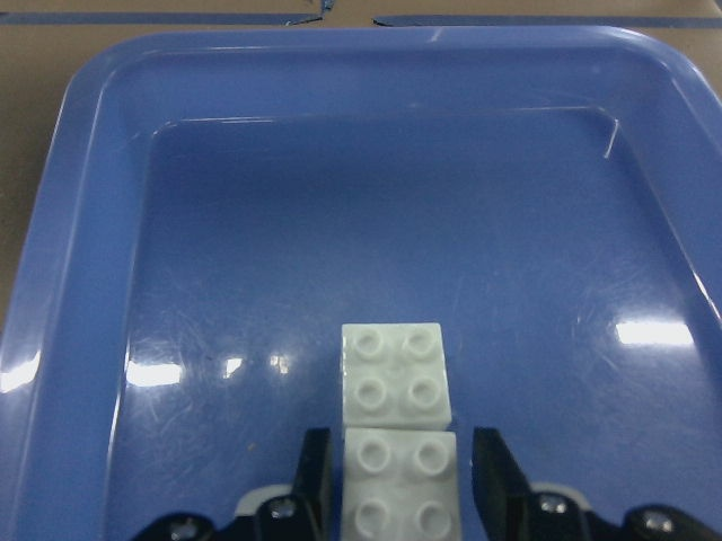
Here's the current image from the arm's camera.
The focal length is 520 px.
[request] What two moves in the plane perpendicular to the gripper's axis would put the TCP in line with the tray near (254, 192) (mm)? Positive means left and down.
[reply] (+58, -86)
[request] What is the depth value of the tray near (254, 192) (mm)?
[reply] 217
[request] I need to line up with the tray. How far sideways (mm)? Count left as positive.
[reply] +58
